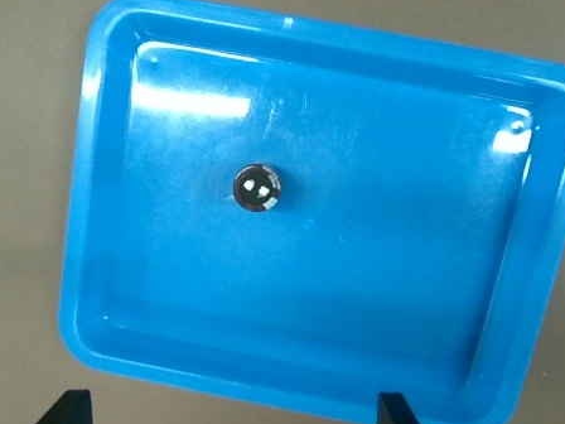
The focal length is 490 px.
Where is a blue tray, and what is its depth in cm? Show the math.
Pixel: (428, 160)
Edges: (73, 173), (558, 261)
Size in the image = √((558 - 73)² + (261 - 173)²) = 493 px
Real size ≈ 33.2 cm
Distance = focal length × real size / size in the image = 490 × 33.2 / 493 = 33.0 cm
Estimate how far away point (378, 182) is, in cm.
35.0
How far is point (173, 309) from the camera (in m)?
0.377
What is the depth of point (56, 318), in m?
0.386
